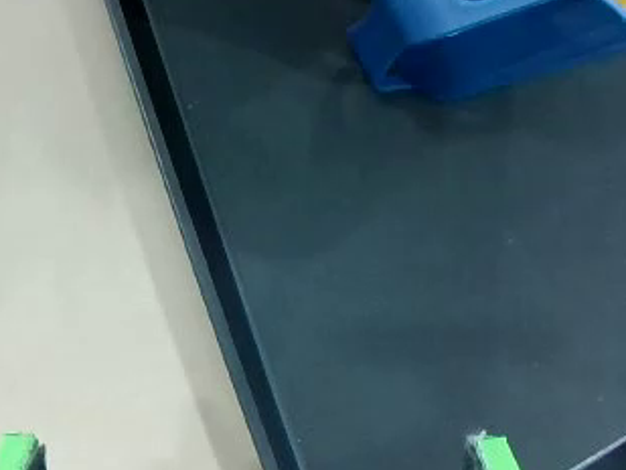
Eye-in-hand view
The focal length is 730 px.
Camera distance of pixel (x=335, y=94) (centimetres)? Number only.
26.7
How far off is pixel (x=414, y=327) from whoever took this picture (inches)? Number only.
10.6
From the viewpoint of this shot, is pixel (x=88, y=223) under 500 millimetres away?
yes
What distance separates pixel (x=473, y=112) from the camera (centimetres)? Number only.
28.4
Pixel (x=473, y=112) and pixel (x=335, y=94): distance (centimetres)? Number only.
5.8
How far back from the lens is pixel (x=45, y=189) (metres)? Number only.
0.237
